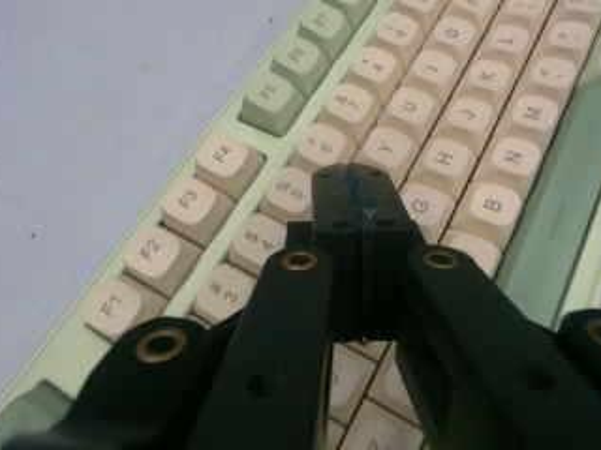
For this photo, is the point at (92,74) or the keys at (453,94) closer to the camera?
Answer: keys at (453,94)
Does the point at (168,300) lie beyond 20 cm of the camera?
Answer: No
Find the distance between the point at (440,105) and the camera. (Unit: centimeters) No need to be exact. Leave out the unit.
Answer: 14
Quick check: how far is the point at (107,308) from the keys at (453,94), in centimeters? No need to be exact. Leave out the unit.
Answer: 13
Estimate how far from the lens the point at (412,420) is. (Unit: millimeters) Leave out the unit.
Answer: 102
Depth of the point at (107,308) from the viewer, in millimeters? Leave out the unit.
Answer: 120
